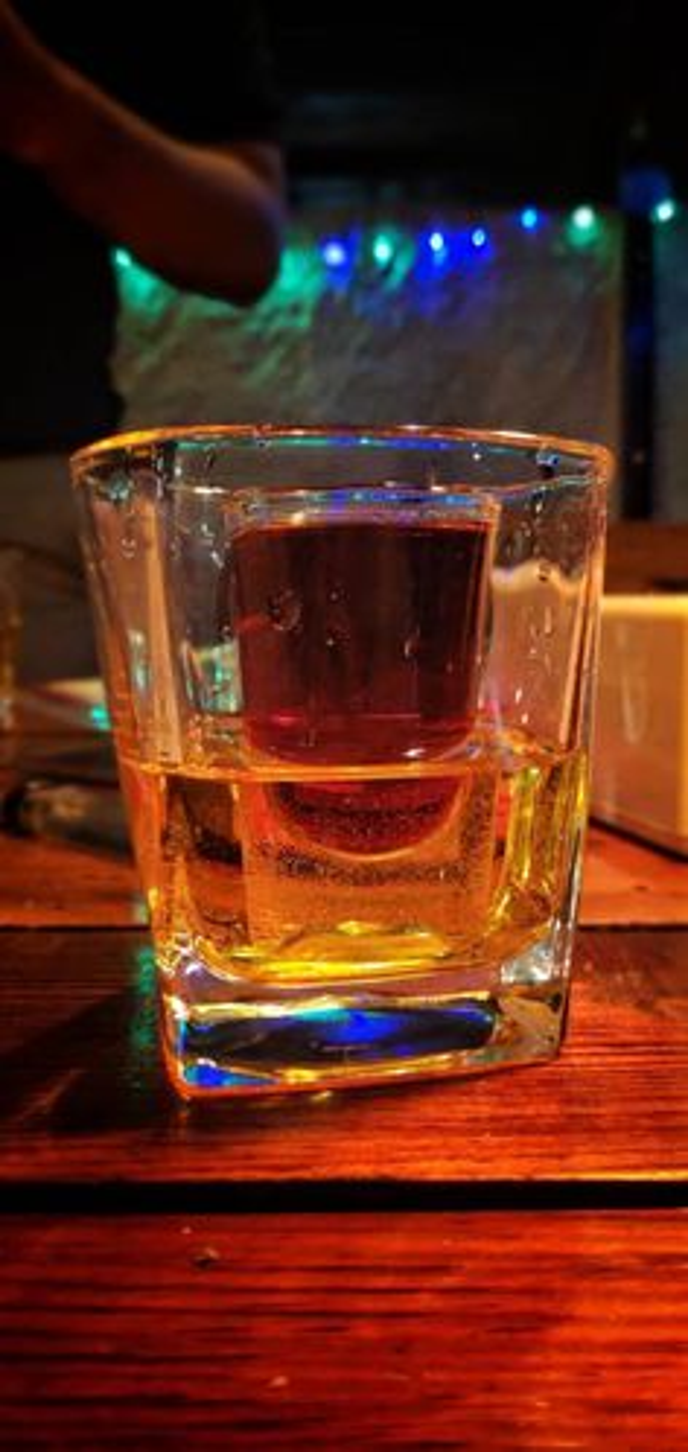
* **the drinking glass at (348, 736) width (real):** 68 mm.
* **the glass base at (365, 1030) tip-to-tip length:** 56 mm.
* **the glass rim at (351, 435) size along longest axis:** 79 mm.
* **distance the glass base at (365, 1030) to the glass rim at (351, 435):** 84 mm.
